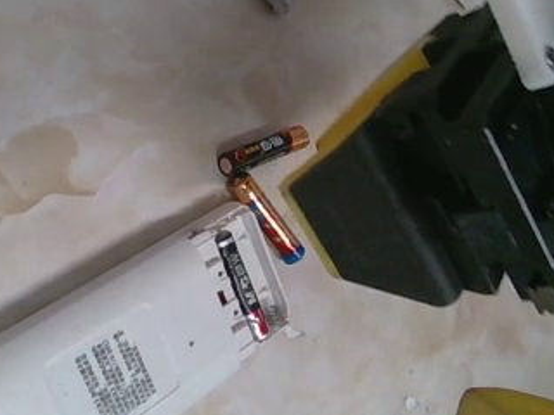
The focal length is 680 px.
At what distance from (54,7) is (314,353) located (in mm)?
174

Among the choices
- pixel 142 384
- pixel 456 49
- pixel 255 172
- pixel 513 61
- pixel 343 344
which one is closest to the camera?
pixel 513 61

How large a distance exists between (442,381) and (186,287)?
171 mm

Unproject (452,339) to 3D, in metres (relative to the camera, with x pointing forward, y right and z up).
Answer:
(0.359, 0.086, -0.065)

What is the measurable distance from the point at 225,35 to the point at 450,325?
0.612 ft

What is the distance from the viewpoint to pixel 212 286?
0.24 metres

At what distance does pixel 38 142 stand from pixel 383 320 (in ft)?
0.59

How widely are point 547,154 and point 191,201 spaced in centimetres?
12.8

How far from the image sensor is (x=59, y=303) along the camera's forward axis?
214mm

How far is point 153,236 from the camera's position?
0.25m

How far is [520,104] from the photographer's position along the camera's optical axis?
0.553 feet

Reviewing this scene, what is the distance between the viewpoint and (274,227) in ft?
0.91

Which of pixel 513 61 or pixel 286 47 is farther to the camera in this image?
pixel 286 47

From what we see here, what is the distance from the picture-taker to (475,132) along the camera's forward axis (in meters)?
0.16

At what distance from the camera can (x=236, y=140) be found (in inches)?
10.83

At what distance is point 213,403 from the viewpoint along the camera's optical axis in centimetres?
25.9

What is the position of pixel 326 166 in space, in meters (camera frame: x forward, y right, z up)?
(0.198, 0.013, 0.012)

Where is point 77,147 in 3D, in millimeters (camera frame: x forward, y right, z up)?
(227, -69, 20)

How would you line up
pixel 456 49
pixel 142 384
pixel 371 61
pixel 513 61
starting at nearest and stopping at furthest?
pixel 513 61
pixel 456 49
pixel 142 384
pixel 371 61

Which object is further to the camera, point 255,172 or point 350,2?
point 350,2

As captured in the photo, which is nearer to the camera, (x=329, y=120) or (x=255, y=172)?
(x=255, y=172)

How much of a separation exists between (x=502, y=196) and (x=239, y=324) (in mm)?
115

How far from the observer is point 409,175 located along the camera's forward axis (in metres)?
0.19
